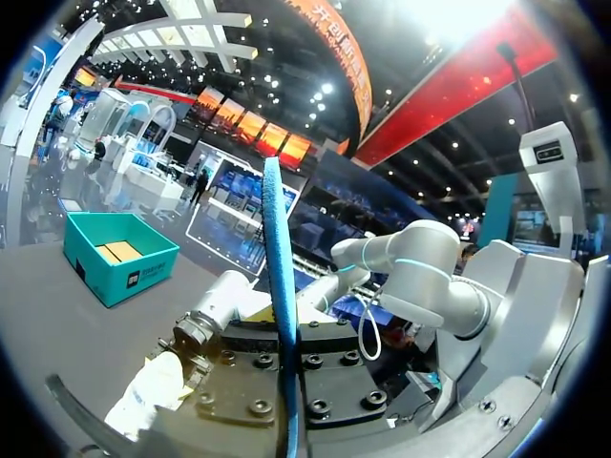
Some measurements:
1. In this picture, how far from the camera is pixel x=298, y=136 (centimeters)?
Approximately 604.2 centimeters
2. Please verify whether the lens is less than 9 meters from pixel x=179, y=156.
Yes
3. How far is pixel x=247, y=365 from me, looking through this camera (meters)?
Approximately 0.063 meters
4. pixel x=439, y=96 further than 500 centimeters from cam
No
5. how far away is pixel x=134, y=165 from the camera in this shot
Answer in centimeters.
Approximately 360.8 centimeters
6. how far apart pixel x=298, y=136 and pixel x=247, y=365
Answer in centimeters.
Approximately 668.8 centimeters
